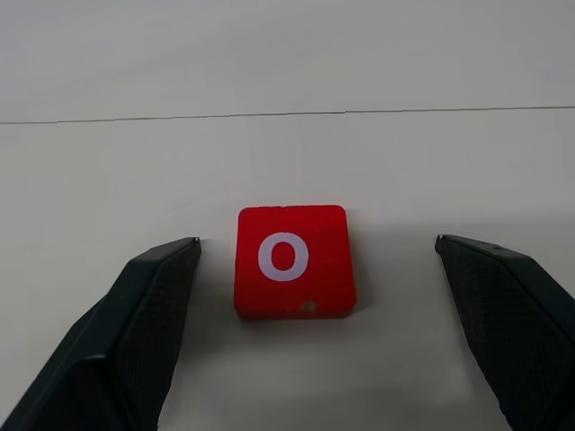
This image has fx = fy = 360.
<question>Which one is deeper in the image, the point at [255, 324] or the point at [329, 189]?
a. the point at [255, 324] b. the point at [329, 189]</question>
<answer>b</answer>
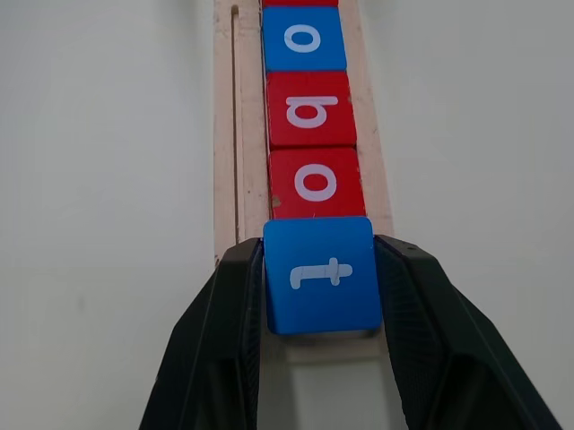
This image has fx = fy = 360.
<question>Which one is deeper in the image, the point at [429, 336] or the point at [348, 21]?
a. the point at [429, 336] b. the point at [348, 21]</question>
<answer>b</answer>
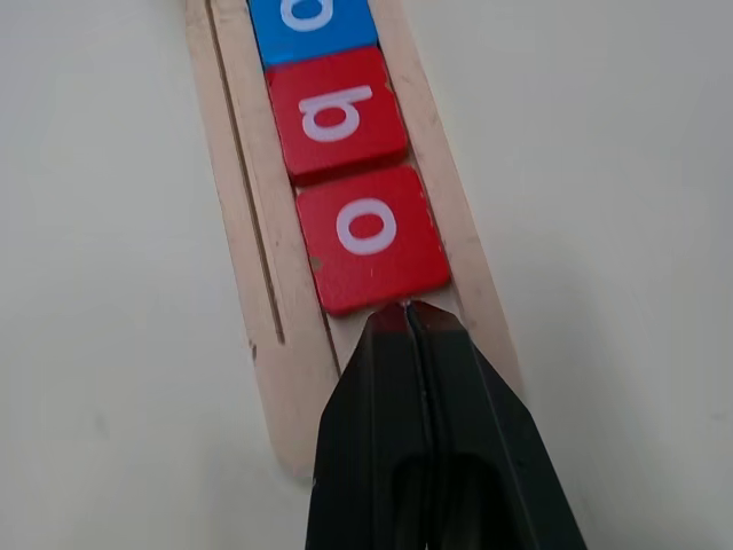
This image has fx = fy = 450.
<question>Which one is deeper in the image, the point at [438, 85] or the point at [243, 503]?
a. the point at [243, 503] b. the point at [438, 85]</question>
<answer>b</answer>
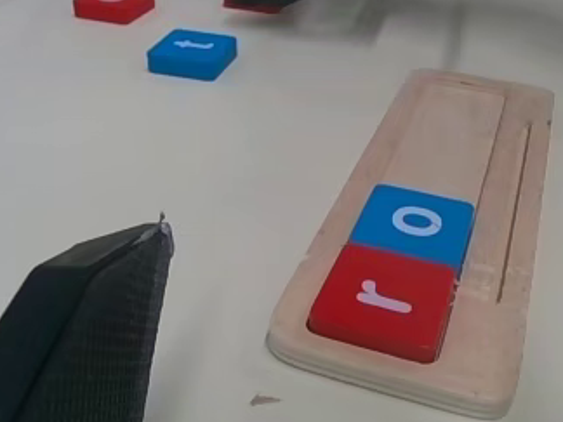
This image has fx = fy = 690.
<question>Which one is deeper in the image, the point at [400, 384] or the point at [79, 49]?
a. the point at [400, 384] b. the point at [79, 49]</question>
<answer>b</answer>
